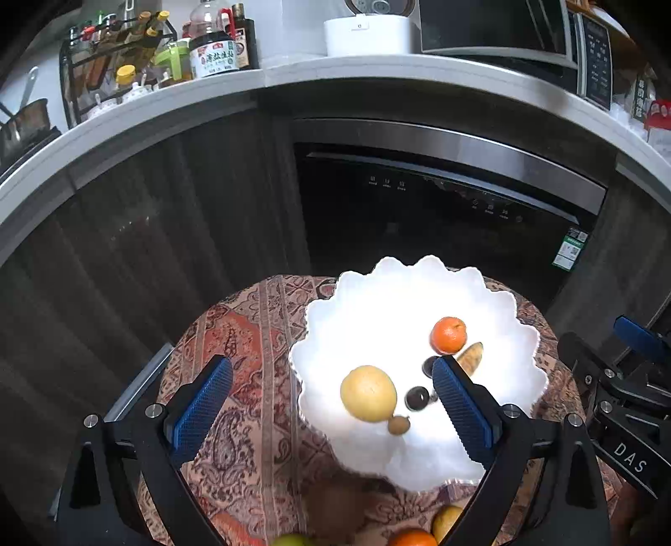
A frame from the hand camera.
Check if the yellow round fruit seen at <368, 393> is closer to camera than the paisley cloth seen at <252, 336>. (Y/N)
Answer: Y
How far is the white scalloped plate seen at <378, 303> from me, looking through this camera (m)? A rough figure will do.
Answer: 0.33 m
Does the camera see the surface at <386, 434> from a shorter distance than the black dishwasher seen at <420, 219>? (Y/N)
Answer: Y
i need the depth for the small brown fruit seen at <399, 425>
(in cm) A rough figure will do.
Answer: 23 cm
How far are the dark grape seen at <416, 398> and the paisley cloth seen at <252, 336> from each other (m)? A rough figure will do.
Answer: 0.23 m
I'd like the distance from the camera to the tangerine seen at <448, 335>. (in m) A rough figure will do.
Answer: 0.28 m
